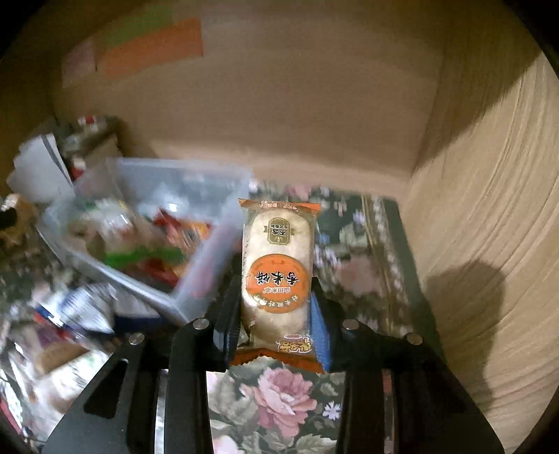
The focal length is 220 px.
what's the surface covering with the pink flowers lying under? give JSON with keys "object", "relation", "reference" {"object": "floral cloth", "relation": "under", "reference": "white bin"}
Compute the norm of the vector from the spot at (278, 276) to the cloth at (280, 395). (Unit: inches) 4.5 inches
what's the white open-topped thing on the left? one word Bin
Camera-to-cloth at (280, 395) range, in inches? 5.3 inches
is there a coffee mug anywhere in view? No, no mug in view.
What's the depth to the spot at (278, 276), in inches? 4.1 inches
If I'm looking through this camera, how far away is the point at (248, 338), in inches? 3.7 inches
